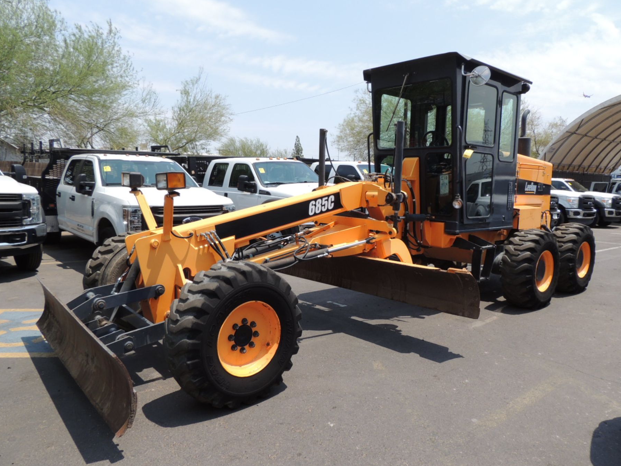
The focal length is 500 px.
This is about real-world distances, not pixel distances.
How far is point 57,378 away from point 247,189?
6.75m

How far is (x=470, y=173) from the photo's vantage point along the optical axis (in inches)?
235

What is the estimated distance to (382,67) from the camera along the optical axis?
634 cm

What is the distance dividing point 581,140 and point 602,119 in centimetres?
223

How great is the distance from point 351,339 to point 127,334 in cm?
256

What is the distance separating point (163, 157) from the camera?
10.0 meters

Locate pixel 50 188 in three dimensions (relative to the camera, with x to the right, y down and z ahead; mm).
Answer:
(-5844, -995, 11123)

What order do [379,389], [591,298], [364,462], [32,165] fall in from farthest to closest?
[32,165]
[591,298]
[379,389]
[364,462]

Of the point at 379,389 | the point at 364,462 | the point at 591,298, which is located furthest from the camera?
the point at 591,298

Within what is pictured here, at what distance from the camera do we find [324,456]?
3180mm

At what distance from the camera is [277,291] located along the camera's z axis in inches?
153

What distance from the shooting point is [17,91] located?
57.6 feet

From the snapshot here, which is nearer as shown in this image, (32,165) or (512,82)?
(512,82)

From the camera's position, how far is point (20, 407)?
3.71 meters

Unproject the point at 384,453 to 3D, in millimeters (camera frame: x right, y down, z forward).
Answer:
(480, 1436, 3222)

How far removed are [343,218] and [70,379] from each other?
330 cm

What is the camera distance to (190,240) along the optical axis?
4204 mm

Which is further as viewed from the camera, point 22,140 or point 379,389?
point 22,140

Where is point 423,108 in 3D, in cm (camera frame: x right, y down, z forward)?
(138, -153, 611)

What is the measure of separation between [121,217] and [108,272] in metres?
3.36

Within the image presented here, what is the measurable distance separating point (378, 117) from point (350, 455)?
15.1 feet

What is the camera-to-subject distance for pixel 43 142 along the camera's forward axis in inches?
795

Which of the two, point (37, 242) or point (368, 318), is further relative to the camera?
point (37, 242)
